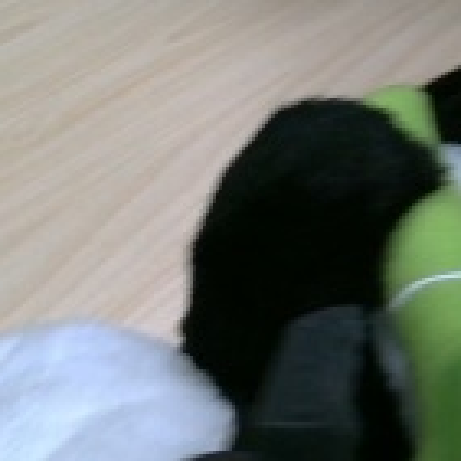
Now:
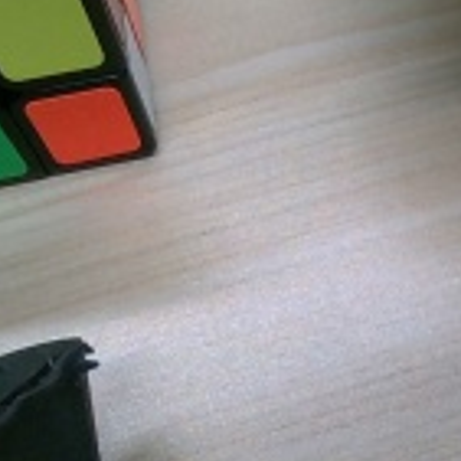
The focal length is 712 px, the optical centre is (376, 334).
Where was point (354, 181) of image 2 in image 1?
out of view
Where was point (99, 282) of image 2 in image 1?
out of view
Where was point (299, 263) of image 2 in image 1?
out of view
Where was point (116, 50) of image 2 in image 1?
out of view
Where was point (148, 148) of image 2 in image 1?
out of view
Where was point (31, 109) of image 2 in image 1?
out of view
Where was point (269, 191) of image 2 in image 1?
out of view
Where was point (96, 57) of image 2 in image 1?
out of view
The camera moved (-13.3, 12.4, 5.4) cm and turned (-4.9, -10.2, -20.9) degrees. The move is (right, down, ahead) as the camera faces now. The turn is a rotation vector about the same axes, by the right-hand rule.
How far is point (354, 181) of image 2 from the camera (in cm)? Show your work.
Match in image 1: out of view, so can't triangulate
Depth by eye ≈ 12.0 cm
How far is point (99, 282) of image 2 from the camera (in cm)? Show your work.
Match in image 1: out of view, so can't triangulate
Depth by eye ≈ 11.2 cm
